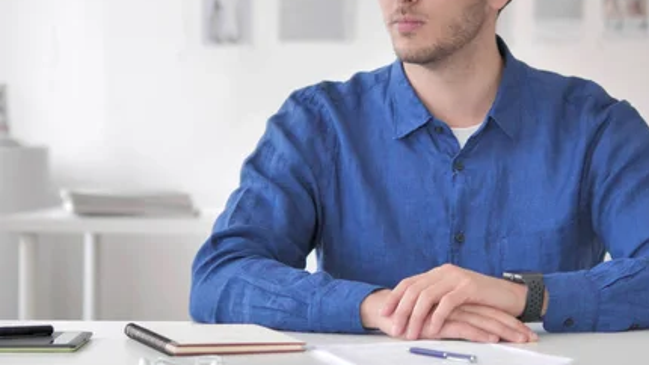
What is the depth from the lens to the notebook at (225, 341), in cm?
254.2
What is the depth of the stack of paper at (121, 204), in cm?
445.4
